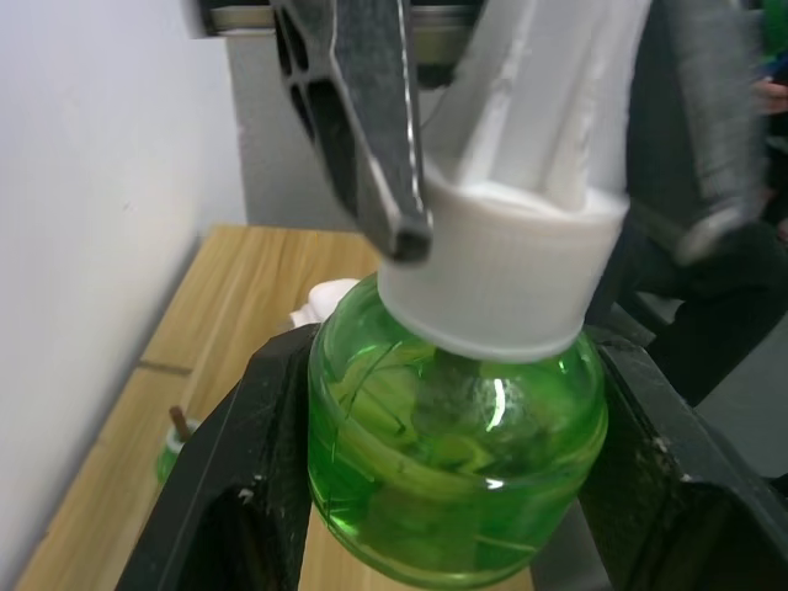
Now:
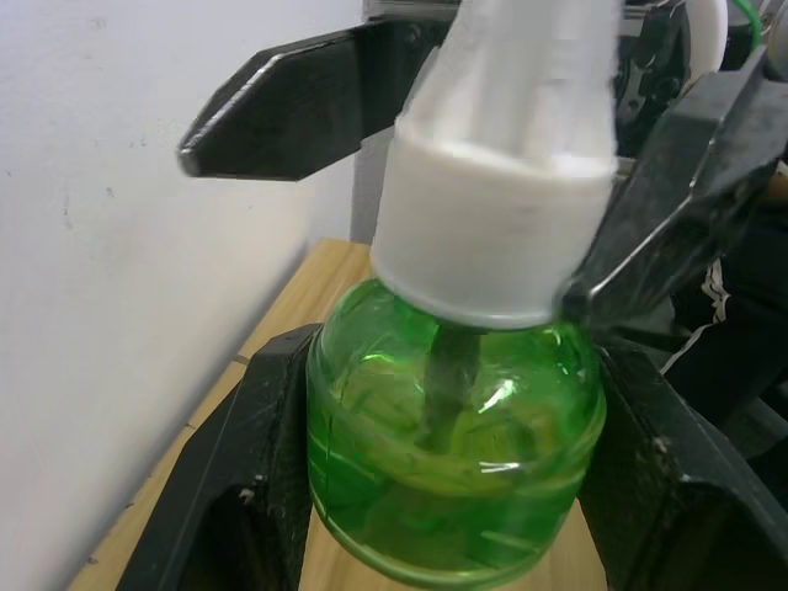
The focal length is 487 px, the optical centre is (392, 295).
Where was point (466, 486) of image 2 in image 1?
moved
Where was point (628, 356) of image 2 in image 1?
on the gripper
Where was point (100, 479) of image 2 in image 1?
[1, 517]
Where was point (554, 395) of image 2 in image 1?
moved
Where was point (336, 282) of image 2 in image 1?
[236, 269]
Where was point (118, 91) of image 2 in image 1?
out of view
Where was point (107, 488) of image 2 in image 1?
[13, 524]
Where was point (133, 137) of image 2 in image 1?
out of view
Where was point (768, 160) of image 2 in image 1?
moved
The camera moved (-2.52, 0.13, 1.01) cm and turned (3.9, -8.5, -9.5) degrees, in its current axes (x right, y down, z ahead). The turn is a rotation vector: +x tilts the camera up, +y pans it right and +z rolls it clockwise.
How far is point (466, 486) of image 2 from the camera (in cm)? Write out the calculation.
In image 1: it moved, so can't triangulate
Depth by eye ~ 6.3 cm
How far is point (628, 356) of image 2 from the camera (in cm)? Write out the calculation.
In image 1: it moves with the camera, so can't triangulate
Depth by eye ~ 7.3 cm
